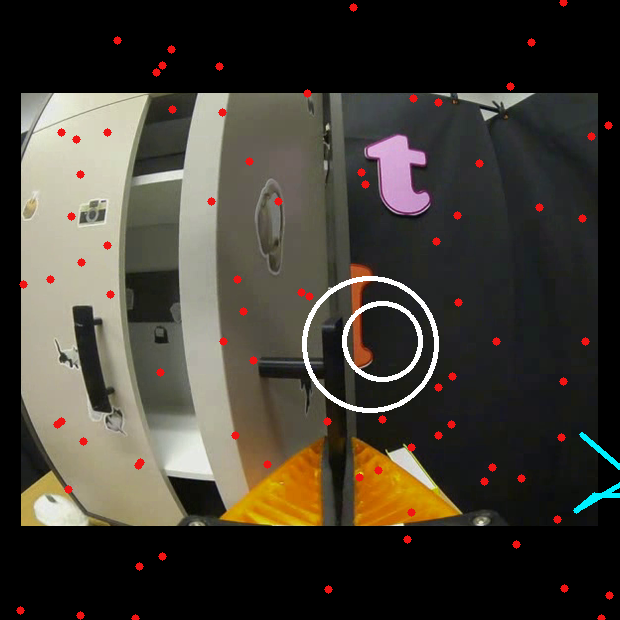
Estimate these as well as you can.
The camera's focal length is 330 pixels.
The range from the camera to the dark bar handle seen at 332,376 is 115 millimeters.
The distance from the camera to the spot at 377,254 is 600 millimeters.
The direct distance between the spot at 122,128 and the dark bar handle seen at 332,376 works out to 277 millimeters.
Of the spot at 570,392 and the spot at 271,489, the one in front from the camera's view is the spot at 271,489.
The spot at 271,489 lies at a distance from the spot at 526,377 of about 778 millimeters.
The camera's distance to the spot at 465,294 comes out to 638 millimeters.
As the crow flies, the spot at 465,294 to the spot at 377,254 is 230 millimeters.
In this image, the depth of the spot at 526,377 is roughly 636 millimeters.
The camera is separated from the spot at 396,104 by 583 millimeters.
